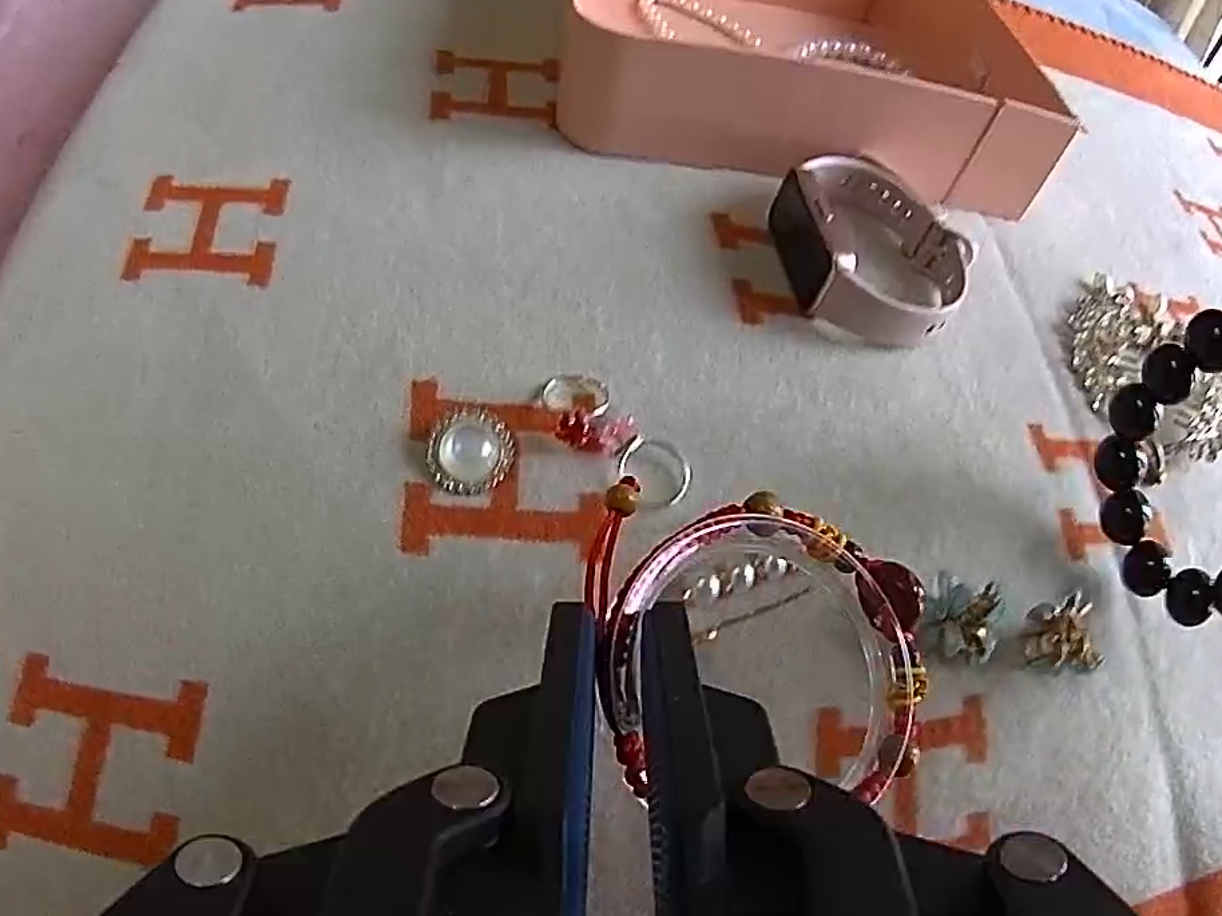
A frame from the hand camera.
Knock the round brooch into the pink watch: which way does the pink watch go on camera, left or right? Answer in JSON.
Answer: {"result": "right"}
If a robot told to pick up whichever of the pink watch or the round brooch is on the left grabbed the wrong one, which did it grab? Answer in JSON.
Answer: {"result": "the pink watch"}
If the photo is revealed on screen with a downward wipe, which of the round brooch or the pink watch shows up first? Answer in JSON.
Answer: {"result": "the pink watch"}
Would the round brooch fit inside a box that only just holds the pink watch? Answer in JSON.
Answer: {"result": "yes"}
